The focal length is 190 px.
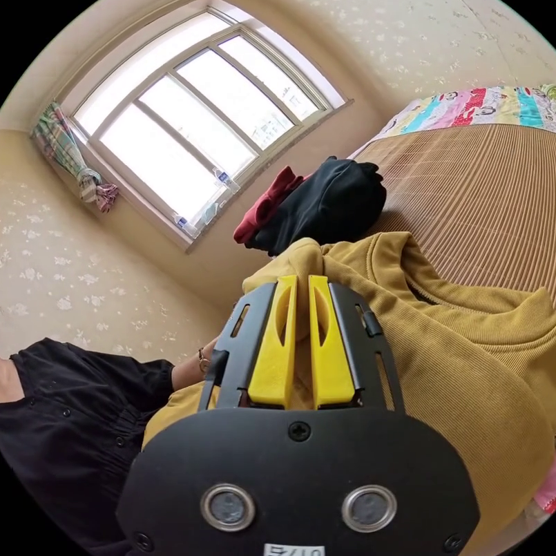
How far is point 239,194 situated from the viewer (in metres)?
1.432

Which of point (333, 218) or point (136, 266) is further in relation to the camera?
point (136, 266)

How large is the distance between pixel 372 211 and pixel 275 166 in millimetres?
1193

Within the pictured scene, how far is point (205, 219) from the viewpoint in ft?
4.965

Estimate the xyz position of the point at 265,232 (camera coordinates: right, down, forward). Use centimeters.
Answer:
(-4.0, -14.2, 59.5)

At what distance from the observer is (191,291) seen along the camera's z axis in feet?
5.194

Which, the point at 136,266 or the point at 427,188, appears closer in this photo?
the point at 427,188

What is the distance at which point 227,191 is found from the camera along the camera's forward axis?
4.871 ft

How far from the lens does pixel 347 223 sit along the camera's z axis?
0.450m

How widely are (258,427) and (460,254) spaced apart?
41.1cm

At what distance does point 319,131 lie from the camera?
52.32 inches

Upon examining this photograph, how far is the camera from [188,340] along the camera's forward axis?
1075 millimetres

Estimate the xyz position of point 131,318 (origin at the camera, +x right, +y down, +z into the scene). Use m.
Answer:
(-0.778, 0.206, 0.851)

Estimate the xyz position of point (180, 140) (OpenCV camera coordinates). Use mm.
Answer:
(-882, -1189, 1339)

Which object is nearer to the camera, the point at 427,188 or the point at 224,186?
the point at 427,188

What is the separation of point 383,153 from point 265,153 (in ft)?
3.510

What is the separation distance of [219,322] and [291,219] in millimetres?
1274

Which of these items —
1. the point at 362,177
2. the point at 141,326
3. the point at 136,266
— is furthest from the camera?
the point at 136,266

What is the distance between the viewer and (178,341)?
100.8cm

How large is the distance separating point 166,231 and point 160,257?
21.6cm

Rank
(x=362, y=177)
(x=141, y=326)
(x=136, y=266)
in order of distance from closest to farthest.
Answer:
(x=362, y=177) → (x=141, y=326) → (x=136, y=266)

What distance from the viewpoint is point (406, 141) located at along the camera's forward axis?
662mm

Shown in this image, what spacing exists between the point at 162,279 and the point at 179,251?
0.262 meters
